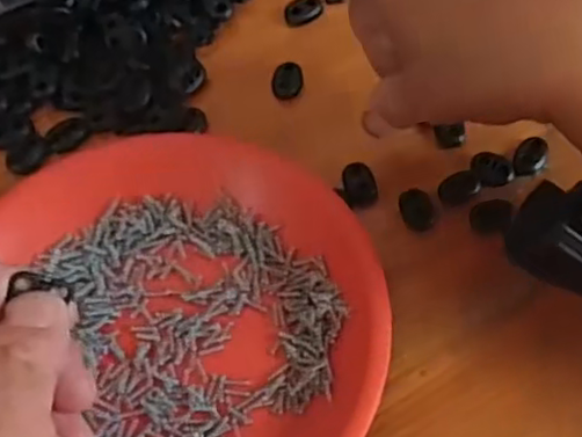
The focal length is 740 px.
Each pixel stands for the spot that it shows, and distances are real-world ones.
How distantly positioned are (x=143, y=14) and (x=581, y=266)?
0.900 feet

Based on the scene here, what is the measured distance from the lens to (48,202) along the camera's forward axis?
37.9cm

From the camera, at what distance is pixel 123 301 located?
35.9 cm

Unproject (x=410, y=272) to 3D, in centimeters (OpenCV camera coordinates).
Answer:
(5.8, 2.6, 35.1)

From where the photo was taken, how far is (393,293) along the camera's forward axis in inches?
13.78

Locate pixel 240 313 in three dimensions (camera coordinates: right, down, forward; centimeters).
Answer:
(-2.1, 4.4, 34.7)

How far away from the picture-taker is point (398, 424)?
0.316 meters

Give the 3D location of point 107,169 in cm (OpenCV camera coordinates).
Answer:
(-8.3, -2.2, 38.1)

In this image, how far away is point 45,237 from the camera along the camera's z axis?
37.7 cm

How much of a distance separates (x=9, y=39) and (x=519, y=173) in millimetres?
276

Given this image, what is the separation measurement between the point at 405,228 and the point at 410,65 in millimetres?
98

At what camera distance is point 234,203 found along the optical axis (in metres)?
0.369

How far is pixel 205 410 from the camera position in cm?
32.8

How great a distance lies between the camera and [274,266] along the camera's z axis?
35.5cm

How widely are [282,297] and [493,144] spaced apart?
130 mm

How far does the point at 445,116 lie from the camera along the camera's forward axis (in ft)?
0.945
